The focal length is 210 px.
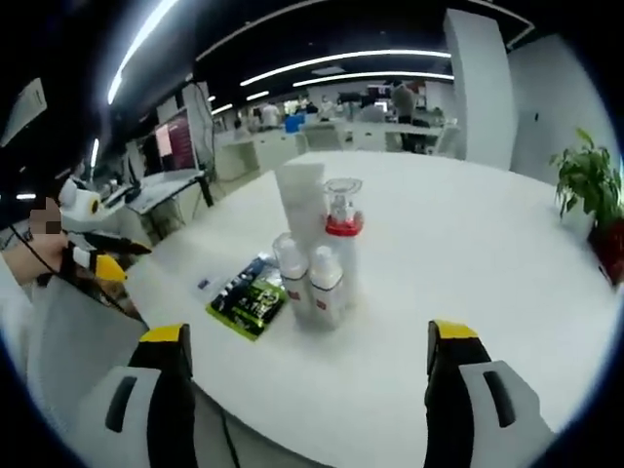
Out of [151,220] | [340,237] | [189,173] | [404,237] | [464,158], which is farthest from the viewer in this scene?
[464,158]

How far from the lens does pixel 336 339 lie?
23.0 cm

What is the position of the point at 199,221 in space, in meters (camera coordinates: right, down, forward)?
(-0.353, -0.042, 0.603)

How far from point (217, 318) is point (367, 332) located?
21.7 centimetres

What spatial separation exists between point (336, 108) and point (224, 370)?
528.2cm

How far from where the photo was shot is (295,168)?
0.209m

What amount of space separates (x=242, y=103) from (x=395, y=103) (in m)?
3.490

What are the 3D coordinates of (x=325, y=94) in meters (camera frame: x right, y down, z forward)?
(0.409, -3.520, 4.308)

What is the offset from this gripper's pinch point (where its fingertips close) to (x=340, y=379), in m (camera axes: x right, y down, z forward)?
(0.024, 0.103, 0.056)

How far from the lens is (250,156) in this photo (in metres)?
3.324

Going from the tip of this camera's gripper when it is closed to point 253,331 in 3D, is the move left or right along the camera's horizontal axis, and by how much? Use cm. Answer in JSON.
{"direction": "left", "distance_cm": 8.6}

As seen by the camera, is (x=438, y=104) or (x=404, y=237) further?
(x=438, y=104)

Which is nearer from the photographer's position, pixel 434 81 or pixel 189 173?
pixel 189 173

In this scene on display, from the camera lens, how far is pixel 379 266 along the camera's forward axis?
1.060 feet

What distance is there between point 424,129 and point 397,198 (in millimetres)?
2281

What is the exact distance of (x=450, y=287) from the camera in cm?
25.4

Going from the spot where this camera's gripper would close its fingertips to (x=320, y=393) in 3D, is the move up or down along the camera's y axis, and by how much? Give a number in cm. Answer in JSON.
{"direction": "down", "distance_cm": 11.4}

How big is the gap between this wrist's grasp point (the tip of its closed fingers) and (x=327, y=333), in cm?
13.2

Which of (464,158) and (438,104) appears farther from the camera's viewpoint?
(438,104)

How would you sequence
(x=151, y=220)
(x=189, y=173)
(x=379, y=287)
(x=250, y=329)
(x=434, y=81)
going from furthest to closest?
(x=434, y=81)
(x=151, y=220)
(x=189, y=173)
(x=379, y=287)
(x=250, y=329)

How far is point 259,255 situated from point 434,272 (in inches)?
12.58

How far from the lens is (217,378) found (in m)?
0.193

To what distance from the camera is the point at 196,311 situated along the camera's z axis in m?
0.292

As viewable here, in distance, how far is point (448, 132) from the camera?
4.242 ft

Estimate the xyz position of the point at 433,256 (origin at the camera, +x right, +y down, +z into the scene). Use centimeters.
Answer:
(21.9, 3.9, 31.5)

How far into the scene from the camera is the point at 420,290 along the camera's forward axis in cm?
26.5

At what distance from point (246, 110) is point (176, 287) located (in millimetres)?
5158
